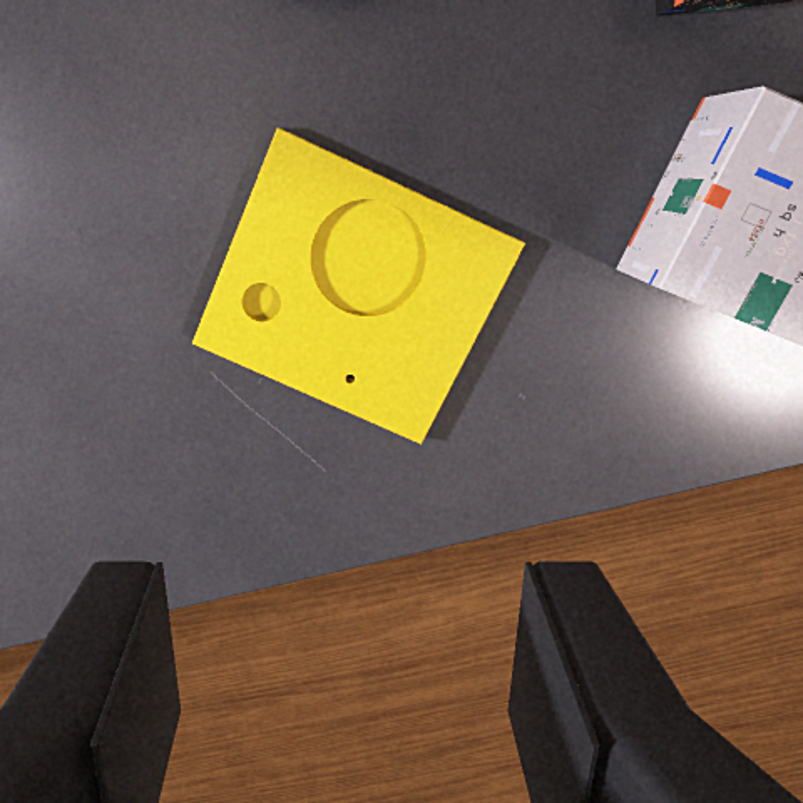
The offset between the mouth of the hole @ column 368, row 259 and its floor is 0.2 inches.
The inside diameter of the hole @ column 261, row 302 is 0.6 inches.
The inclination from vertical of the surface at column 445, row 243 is 90 deg.
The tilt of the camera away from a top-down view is 18 deg.
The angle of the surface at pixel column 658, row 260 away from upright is 0 deg.
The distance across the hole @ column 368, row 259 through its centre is 1.8 inches.
